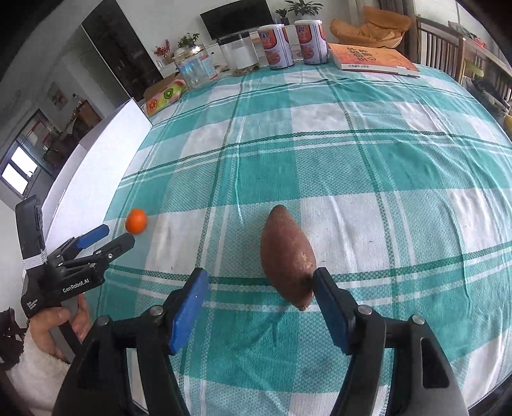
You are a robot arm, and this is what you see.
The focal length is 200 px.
Sorting the book and the brown fruit seen at 288,263 by pixel row counted from the top, smallest first, which ends up first in the list: the brown fruit seen at 288,263 or the book?
=> the book
If two balls were rolled at equal speed straight from the camera, one to the brown fruit seen at 288,263 and one to the book, which object would be hit later, the brown fruit seen at 288,263 or the book?
=> the book
If the lens is focused on the brown fruit seen at 288,263, should I tell the photographer to turn the focus farther or nearer to sharpen the book?
=> farther
Which has less clearance from the photo's bottom edge, the book or the brown fruit seen at 288,263?
=> the brown fruit
